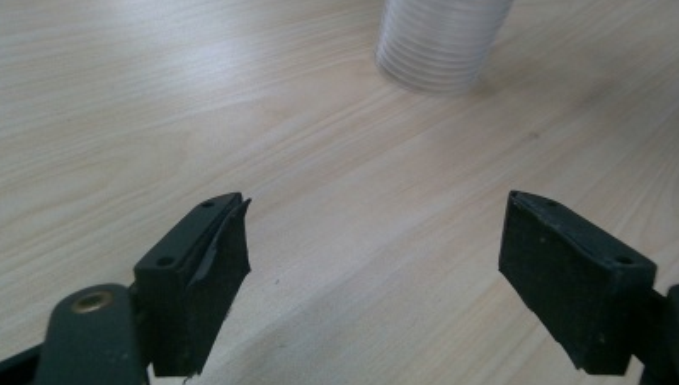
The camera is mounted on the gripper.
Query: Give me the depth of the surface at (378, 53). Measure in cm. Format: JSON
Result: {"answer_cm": 23.9}
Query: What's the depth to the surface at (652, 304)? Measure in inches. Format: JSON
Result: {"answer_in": 2.6}
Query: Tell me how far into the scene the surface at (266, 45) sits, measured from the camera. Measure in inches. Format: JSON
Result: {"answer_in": 9.6}
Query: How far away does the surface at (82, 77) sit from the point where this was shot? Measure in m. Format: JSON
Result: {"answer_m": 0.203}
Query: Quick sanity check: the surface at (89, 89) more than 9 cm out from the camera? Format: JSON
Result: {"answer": true}
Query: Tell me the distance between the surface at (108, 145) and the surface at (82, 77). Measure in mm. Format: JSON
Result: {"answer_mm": 58}
